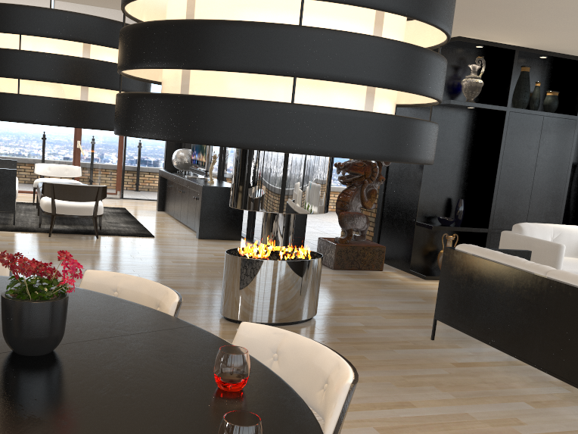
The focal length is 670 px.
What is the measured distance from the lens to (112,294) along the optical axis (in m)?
2.82

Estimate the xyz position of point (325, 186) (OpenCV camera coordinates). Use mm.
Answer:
(288, -237, 5323)

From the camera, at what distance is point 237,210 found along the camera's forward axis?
9292 millimetres

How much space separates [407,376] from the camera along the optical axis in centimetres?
436

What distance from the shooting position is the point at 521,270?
174 inches

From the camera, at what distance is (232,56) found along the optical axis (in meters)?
0.88

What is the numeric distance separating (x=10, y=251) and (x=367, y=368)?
14.4ft

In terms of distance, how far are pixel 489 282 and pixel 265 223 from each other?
1.74 meters

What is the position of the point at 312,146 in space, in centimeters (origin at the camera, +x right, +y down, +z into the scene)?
(3, -9, 89)

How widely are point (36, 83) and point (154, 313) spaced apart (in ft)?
3.51

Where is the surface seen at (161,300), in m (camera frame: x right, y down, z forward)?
(-0.51, 0.33, 2.64)

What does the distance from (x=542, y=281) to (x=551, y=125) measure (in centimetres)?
446

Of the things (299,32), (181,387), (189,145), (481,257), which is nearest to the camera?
(299,32)

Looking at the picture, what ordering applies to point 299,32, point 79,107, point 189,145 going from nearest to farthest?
point 299,32 → point 79,107 → point 189,145

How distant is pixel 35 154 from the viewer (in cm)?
1423

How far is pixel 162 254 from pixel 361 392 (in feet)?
14.1

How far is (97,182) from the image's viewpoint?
510 inches

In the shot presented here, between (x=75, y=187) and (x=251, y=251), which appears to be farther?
(x=75, y=187)

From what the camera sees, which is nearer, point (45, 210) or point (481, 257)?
point (481, 257)

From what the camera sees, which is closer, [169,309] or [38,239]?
[169,309]

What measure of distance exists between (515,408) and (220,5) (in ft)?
12.0

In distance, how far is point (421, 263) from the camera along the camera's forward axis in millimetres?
8191

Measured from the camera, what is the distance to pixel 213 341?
2155mm
